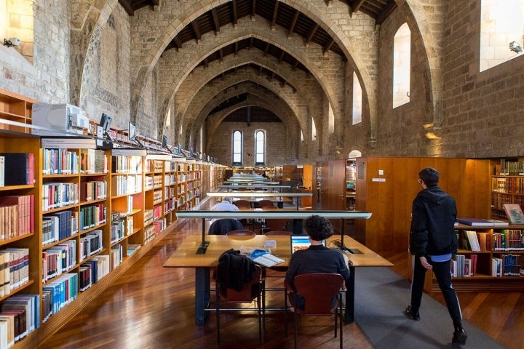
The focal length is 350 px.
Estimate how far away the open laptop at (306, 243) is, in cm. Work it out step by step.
Edges: (291, 244), (325, 242)
Real size ≈ 33.7 cm
Apparent size = √((325 − 291)² + (244 − 242)²) = 34 px
Distance = focal length × real size ÷ apparent size = 350 × 33.7 ÷ 34 = 346.9 cm
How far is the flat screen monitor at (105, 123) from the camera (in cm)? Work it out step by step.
Edges: (108, 114), (104, 132)
Real size ≈ 26.2 cm
Apparent size = √((108 − 104)² + (132 − 114)²) = 18 px
Distance = focal length × real size ÷ apparent size = 350 × 26.2 ÷ 18 = 509.4 cm
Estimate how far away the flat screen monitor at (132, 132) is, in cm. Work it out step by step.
Edges: (132, 122), (132, 140)
Real size ≈ 34.4 cm
Apparent size = 140 − 122 = 18 px
Distance = focal length × real size ÷ apparent size = 350 × 34.4 ÷ 18 = 668.9 cm
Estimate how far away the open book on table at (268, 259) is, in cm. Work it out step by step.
Edges: (252, 259), (285, 261)
Real size ≈ 30.6 cm
Apparent size = √((285 − 252)² + (261 − 259)²) = 33 px
Distance = focal length × real size ÷ apparent size = 350 × 30.6 ÷ 33 = 324.5 cm
